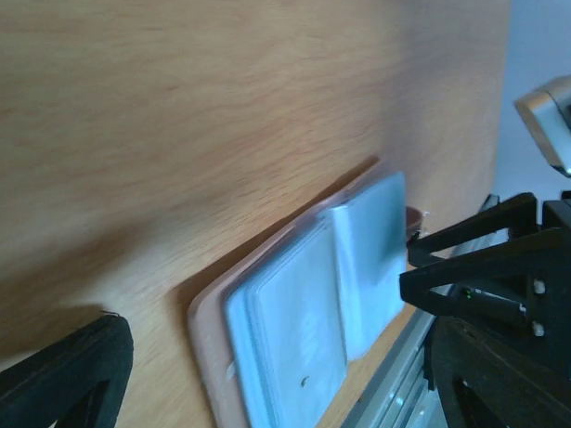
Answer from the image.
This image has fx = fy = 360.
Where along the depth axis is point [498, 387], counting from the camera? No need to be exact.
The camera is 3 inches from point [498, 387].
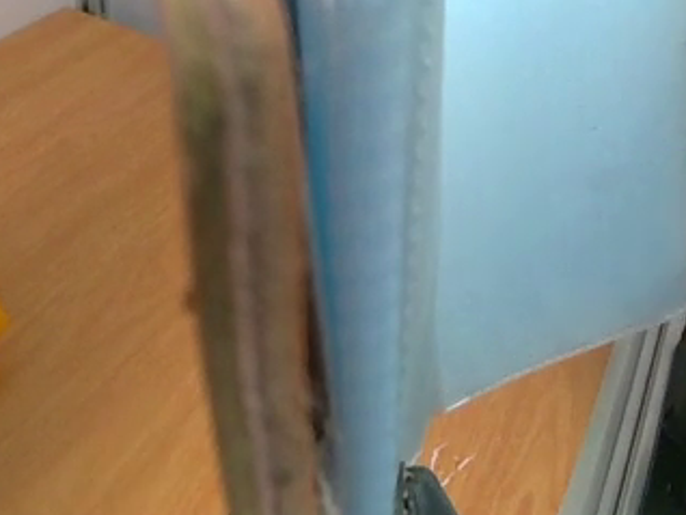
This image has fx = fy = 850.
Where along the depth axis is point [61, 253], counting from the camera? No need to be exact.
The camera is 26 inches from point [61, 253].
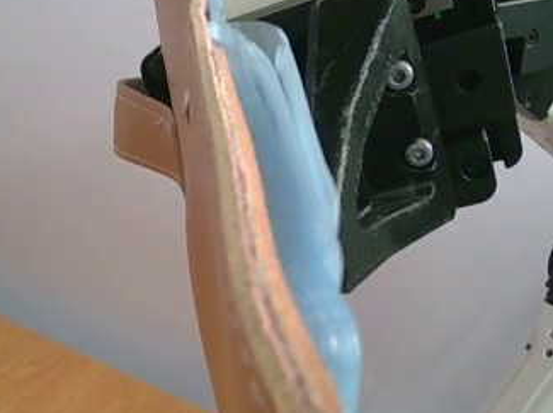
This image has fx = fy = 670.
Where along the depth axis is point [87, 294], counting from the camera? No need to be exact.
The camera is 32 inches from point [87, 294].
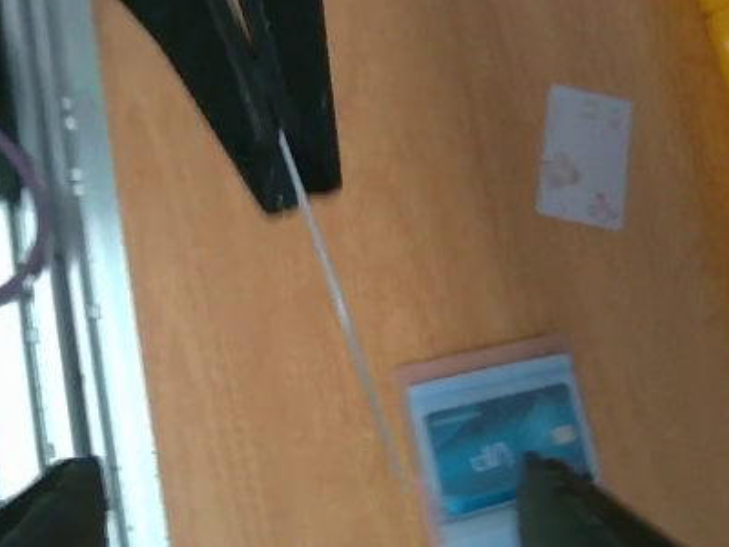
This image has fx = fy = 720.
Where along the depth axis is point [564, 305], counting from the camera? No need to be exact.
The camera is 17 inches from point [564, 305].
